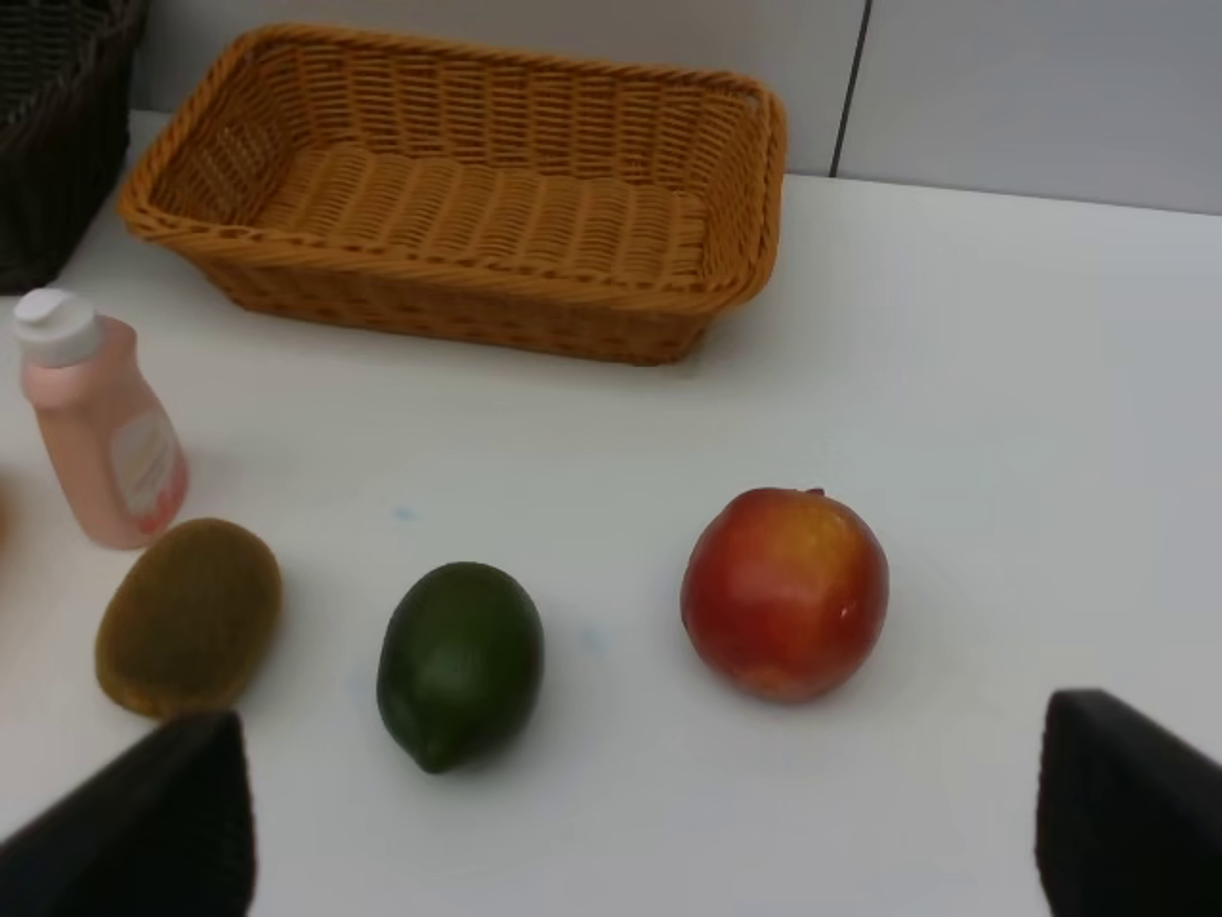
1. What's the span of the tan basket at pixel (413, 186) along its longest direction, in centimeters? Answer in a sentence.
Lengthwise, the tan basket at pixel (413, 186) comes in at around 29.9 centimeters.
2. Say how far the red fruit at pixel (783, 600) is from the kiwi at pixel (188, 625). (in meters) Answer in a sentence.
A straight line from the red fruit at pixel (783, 600) to the kiwi at pixel (188, 625) would be 0.210 meters long.
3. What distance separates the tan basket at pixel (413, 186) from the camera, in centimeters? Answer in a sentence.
The estimated depth of the tan basket at pixel (413, 186) from the camera is 64.7 centimeters.
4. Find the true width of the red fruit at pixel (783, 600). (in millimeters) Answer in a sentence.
The red fruit at pixel (783, 600) has a width of 71 millimeters.
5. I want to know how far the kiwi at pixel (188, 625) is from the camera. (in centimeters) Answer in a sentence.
The distance from the camera to the kiwi at pixel (188, 625) is 40.9 centimeters.
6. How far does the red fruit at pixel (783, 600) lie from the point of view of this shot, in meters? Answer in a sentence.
Measured from the camera, the red fruit at pixel (783, 600) is 0.401 meters away.
